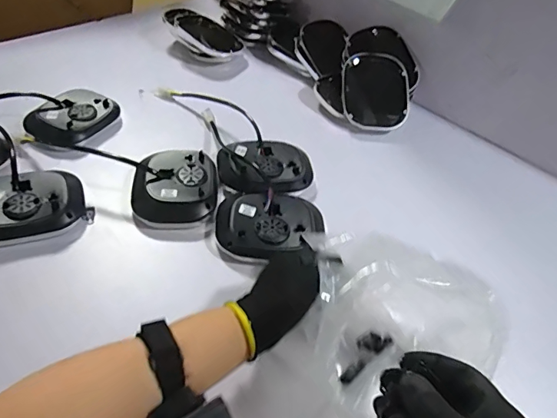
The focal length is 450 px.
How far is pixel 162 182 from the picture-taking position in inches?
23.39

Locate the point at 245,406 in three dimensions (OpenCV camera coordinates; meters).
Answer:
(-0.033, 0.193, 0.438)

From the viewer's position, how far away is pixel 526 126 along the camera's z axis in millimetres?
794

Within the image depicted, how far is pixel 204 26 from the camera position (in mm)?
944

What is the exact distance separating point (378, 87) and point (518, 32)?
29.5cm

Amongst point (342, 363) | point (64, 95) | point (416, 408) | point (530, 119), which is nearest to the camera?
point (416, 408)

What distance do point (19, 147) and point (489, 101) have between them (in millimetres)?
759

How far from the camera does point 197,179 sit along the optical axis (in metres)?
0.601

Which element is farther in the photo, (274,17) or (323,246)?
(274,17)

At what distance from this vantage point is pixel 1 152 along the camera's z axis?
61.0 cm

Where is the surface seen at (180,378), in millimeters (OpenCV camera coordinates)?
(-79, 136, 355)

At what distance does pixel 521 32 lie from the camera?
70.6 centimetres

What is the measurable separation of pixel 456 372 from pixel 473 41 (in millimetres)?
615

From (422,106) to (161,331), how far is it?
2.195ft

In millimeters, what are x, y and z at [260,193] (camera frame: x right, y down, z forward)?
(-26, -22, 611)

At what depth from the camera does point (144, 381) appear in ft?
1.123

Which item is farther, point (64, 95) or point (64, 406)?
point (64, 95)

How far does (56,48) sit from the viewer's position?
0.901 meters

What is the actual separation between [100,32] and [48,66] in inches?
5.11

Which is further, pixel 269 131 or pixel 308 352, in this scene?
pixel 269 131

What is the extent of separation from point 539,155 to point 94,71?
2.924 feet

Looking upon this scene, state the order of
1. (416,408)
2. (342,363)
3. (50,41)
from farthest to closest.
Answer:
(50,41), (342,363), (416,408)

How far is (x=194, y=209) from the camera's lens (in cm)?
57.5
